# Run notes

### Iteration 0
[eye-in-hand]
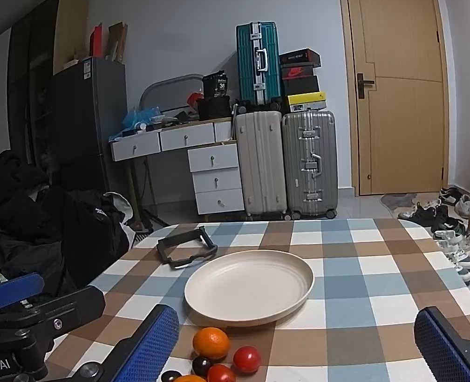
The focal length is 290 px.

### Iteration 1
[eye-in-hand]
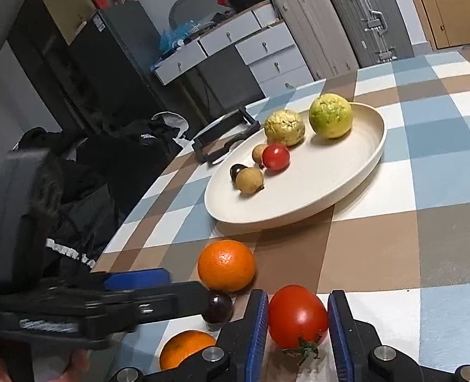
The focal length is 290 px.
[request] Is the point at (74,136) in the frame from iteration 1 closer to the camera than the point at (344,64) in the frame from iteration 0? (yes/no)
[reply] yes
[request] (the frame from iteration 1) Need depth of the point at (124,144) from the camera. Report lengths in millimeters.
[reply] about 935 mm
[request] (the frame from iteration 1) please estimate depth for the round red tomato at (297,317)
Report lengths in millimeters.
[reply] about 112 mm
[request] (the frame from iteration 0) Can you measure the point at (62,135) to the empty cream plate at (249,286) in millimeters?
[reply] about 2549 mm
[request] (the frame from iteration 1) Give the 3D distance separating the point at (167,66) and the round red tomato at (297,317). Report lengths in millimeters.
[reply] about 2288 mm
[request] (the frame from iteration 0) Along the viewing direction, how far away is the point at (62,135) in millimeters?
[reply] about 2271 mm
